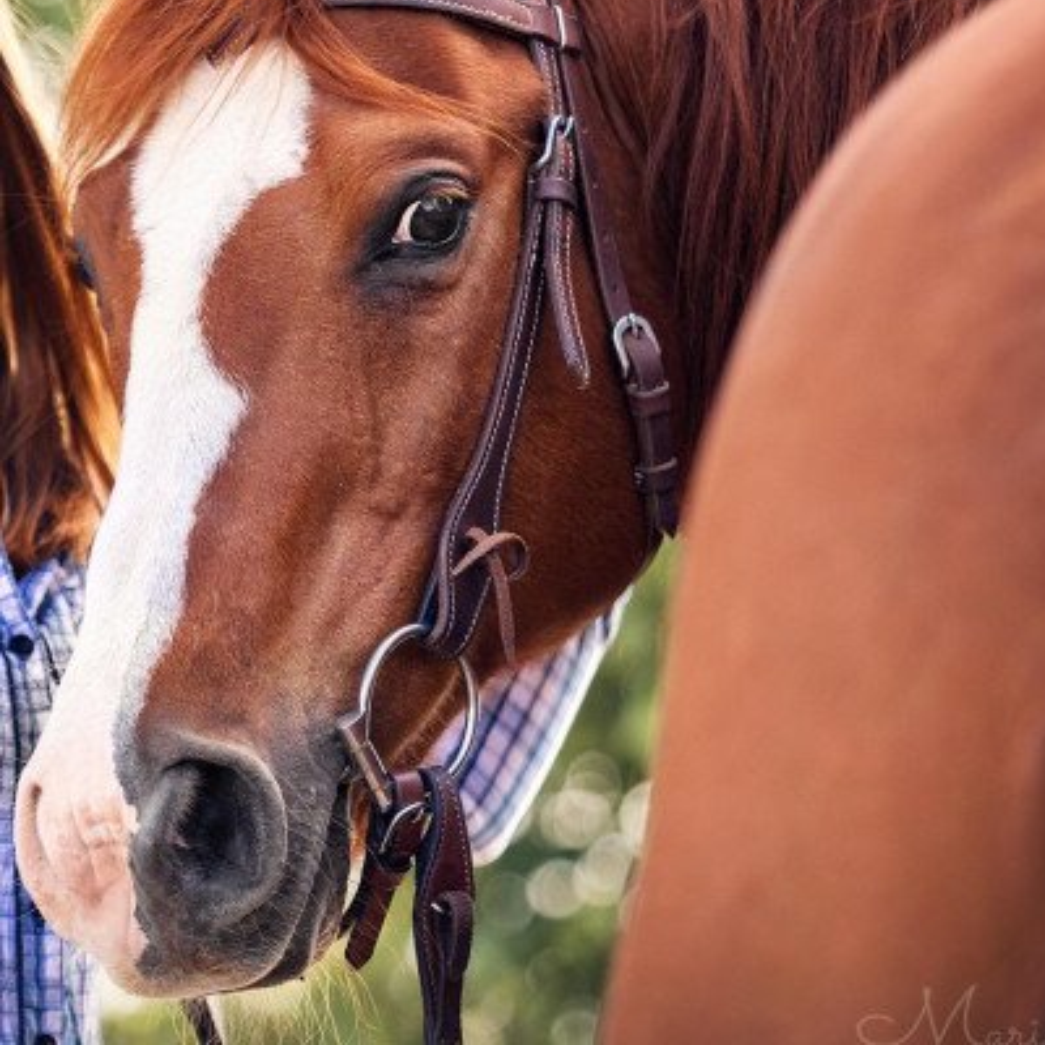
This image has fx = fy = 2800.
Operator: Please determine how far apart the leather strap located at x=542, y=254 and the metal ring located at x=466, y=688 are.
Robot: 0.22 m.
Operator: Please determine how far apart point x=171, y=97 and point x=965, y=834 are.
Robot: 0.66 m.
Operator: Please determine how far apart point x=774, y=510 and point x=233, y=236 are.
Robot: 0.49 m.
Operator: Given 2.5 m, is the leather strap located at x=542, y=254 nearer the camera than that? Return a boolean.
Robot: True
